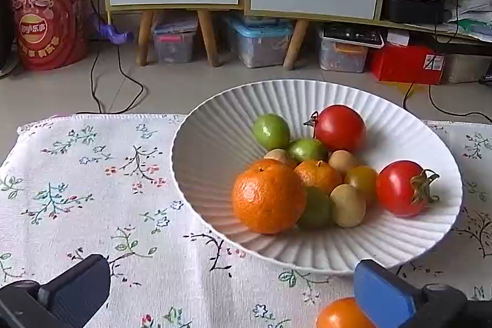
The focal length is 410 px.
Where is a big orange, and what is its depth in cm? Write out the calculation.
Location: (267, 194)
Opposite edges: (243, 172), (294, 223)
Apparent size = sqrt((294 - 243)^2 + (223 - 172)^2) = 72 px
Real size ≈ 4.1 cm
Distance from the camera = focal length * real size / apparent size = 410 * 4.1 / 72 = 23.3 cm
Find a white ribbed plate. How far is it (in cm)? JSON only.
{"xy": [215, 146], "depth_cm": 30.6}
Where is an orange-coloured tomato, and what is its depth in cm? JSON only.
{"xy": [341, 324], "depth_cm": 20.0}
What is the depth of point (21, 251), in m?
0.256
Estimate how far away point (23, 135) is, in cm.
37.4
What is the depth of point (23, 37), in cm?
112.7
